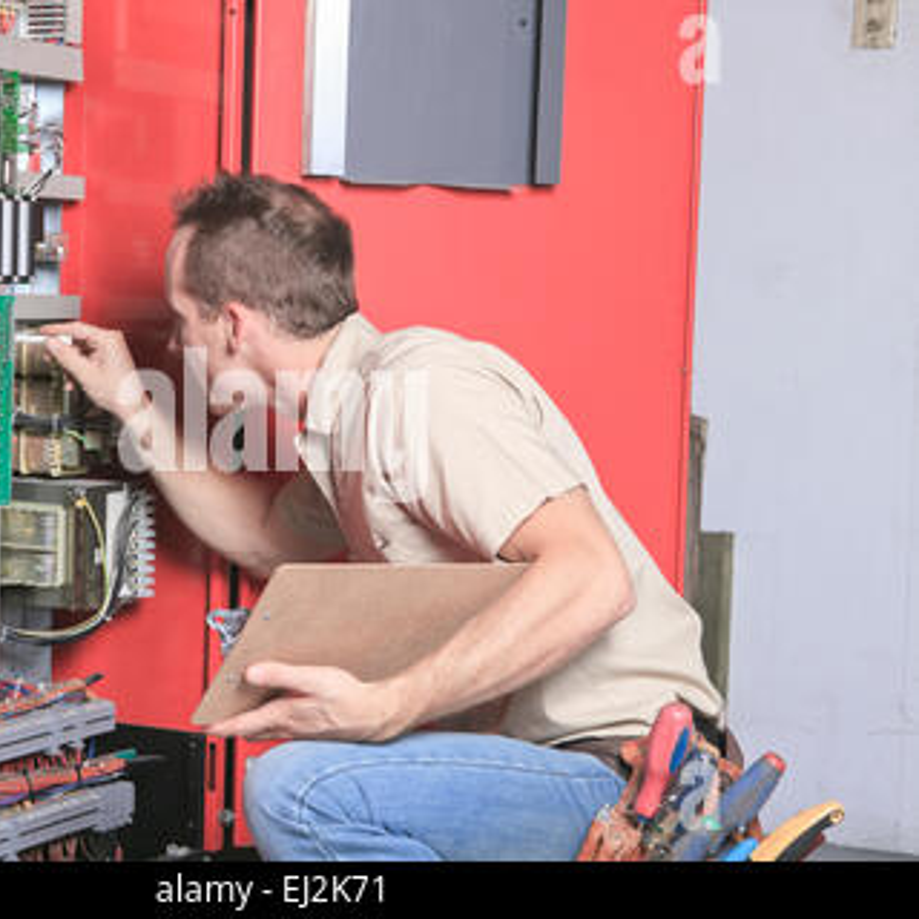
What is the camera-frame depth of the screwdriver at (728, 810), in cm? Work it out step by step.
Edges: (778, 755), (678, 861)
Actual size across the line of sight ≈ 13.8 cm
Size in pixels = √((778 − 678)² + (861 − 755)²) = 146 px
Focal length ≈ 3210 px
Depth = focal length × actual size ÷ size in pixels = 3210 × 13.8 ÷ 146 = 303.4 cm
